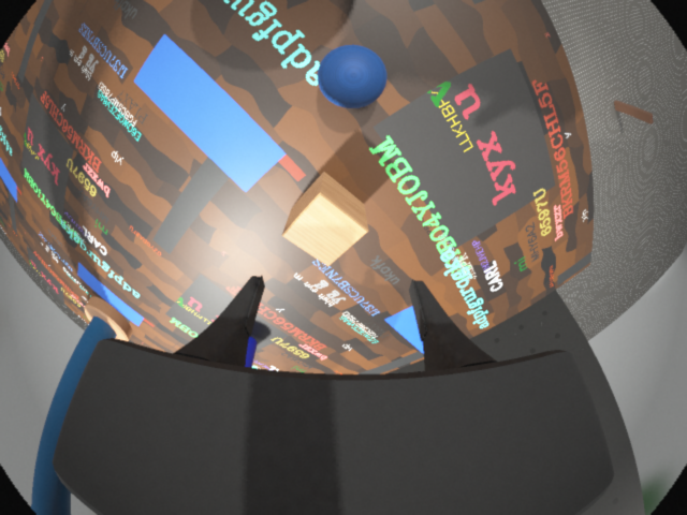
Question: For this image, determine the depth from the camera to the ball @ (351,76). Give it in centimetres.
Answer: 8.5cm.

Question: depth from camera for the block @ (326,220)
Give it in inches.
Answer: 5.1in.

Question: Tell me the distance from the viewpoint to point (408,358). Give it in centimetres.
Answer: 29.1cm.

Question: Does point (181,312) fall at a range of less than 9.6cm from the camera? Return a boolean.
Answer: False

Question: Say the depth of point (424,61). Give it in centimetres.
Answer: 10.3cm.

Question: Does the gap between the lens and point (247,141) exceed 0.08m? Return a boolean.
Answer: True

